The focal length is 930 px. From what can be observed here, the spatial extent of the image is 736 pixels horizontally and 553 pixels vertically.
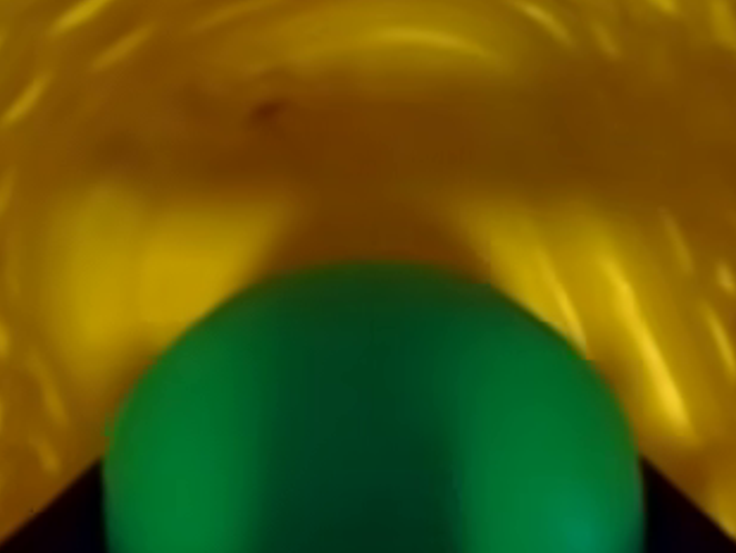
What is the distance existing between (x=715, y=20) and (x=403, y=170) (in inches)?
3.12

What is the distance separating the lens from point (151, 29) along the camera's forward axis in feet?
0.590

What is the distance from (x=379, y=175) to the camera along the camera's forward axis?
8.28 inches

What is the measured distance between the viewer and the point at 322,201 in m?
0.209

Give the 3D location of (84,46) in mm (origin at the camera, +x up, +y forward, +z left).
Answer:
(45, 170, 55)

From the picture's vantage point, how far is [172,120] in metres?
0.203

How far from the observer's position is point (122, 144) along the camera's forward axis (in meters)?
0.199

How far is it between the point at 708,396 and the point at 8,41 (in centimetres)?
16.6

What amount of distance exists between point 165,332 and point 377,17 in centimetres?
8.6

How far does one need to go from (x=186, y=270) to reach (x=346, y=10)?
0.069 m

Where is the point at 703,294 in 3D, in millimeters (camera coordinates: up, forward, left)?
(-4, 198, -75)

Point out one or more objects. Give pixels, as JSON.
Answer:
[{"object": "green pear", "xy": [375, 480]}]

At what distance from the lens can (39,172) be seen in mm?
184

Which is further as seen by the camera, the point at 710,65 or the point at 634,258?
the point at 634,258

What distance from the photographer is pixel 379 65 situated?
211 millimetres

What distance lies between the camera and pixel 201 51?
196 millimetres
